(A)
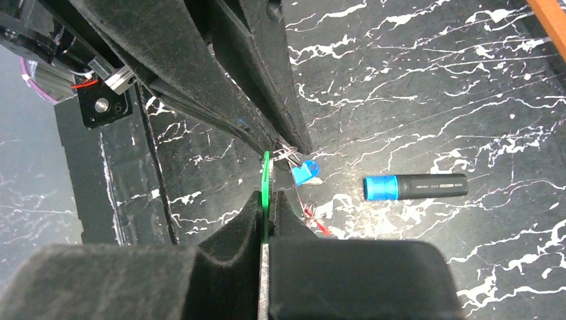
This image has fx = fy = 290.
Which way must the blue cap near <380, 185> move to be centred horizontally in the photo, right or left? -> left
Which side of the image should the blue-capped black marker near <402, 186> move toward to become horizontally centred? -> left
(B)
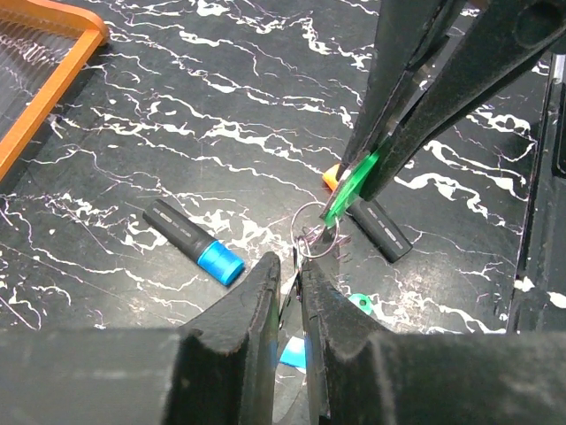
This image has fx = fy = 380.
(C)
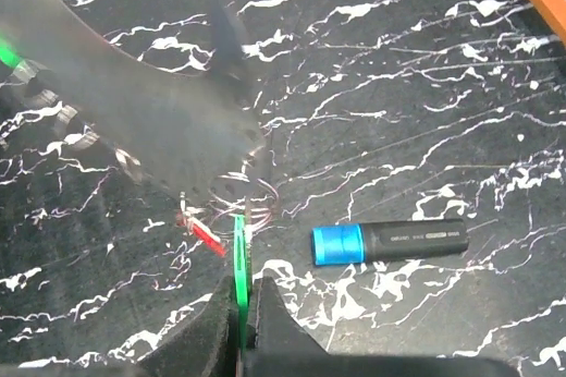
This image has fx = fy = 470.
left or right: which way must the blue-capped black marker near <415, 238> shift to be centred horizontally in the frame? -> left
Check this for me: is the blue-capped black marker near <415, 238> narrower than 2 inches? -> Yes.
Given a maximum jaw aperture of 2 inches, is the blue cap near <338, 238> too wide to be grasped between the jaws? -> No.
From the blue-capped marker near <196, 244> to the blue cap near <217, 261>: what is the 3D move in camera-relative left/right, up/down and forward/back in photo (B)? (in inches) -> right: 0.8, down: 0.6 and back: 0.2
